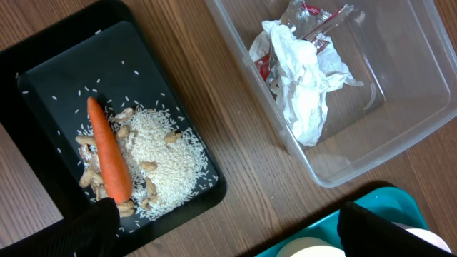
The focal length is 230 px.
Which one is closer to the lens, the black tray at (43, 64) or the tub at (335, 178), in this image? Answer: The tub
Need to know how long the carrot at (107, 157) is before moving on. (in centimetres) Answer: 13.3 cm
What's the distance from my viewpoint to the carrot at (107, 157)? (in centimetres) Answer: 27.8 cm
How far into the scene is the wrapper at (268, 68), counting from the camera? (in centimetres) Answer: 27.9 cm
